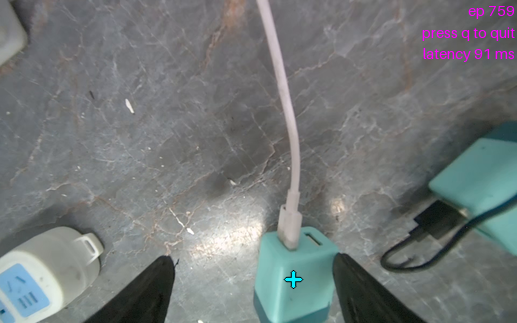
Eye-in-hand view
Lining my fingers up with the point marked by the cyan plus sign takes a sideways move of 2 centimeters right.
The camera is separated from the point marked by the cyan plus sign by 9 centimeters.
